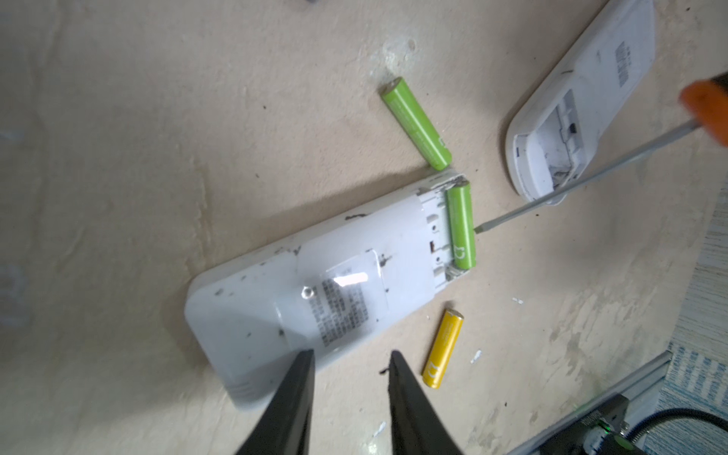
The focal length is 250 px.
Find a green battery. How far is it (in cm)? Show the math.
Position in the image: (398, 97)
Opposite edges: (389, 83), (444, 168)
Span in pixels = sqrt((444 - 389)^2 + (168 - 83)^2) = 101 px
Real span: about 4.5 cm
Depth = focal length * real span / span in pixels = 250 * 4.5 / 101 = 11.1 cm
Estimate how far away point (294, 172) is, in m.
0.099
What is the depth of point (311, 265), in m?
0.091
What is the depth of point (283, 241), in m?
0.099
